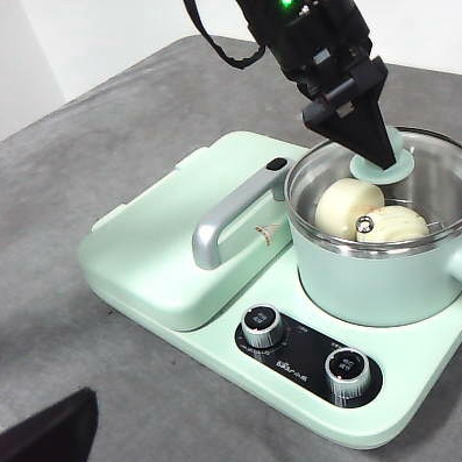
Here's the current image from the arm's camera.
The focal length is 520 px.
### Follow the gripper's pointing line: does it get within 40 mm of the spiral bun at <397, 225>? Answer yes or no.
no

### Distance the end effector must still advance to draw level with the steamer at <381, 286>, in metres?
0.264 m along the approach axis.

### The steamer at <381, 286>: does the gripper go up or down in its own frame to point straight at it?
In the gripper's frame, pointing straight at the steamer at <381, 286> requires the gripper to move down.

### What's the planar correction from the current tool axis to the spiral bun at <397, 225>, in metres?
The in-plane displacement from the gripper axis to the spiral bun at <397, 225> amounts to 0.088 m to the right and 0.037 m down.

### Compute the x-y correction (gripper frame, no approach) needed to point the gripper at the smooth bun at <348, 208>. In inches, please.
Move the gripper 2.1 in to the right and 1.3 in down.

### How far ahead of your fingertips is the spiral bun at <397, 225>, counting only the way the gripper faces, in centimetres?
That'd be 29.1 cm.

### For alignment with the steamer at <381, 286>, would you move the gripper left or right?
Easy: right.

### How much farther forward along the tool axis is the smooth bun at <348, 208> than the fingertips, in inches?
Roughly 12.9 in ahead of the tips.

